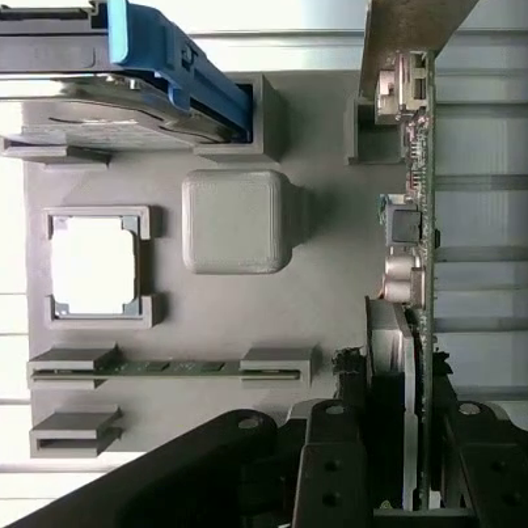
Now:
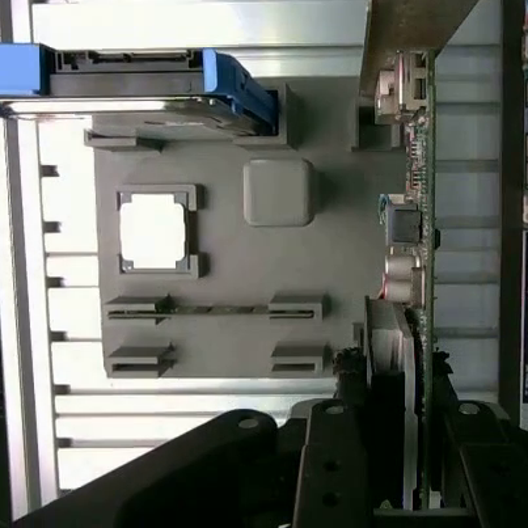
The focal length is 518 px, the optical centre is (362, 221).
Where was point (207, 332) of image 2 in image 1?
[165, 393]
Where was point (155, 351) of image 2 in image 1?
[95, 420]
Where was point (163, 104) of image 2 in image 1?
[59, 86]
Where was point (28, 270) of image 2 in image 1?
out of view
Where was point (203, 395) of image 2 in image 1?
hidden
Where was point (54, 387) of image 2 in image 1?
out of view
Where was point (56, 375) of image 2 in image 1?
out of view
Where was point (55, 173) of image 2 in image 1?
out of view
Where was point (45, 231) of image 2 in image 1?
out of view
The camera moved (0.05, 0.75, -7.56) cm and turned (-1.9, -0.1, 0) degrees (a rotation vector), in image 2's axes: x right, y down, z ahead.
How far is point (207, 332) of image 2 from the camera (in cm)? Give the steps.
Same point in image 1: (165, 393)
Lens distortion: small
With the camera's turn undone = (165, 393) rotated by (1.9, 0.1, 0) degrees = (168, 374)
Parallax in y = 374 - 332 = 42 px
Pixels from centre = 374 - 221 = 153 px
Depth = (focal length * move down - pixels from centre * move ahead) / parallax = (518 * 0.75 - 153 * (-7.56)) / 42 = (388.5 - (-1156.68)) / 42 = 1545.18 / 42 = 36.8 cm
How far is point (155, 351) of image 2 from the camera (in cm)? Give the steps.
Same point in image 1: (95, 420)
Lens distortion: small
With the camera's turn undone = (95, 420) rotated by (1.9, 0.1, 0) degrees = (99, 400)
Parallax in x = 99 - 155 = -56 px
Pixels from centre = 99 - 362 = -263 px
Depth = (focal length * move right - pixels from centre * move ahead) / parallax = (518 * 0.05 - (-263) * (-7.56)) / (-56) = (25.9 - 1988.28) / (-56) = -1962.38 / (-56) = 35.0 cm
